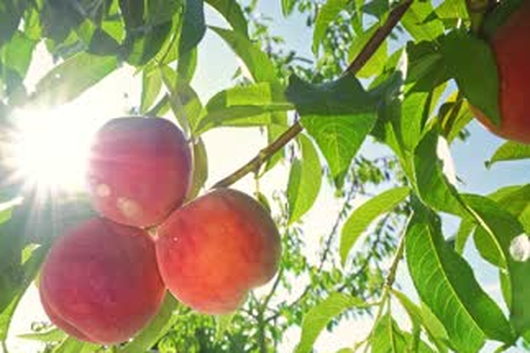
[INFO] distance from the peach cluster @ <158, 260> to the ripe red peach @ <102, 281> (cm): 3.9
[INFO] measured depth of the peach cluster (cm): 66.7
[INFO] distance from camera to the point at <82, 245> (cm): 62.8
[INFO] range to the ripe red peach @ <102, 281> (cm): 65.0
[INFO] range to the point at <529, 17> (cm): 59.0
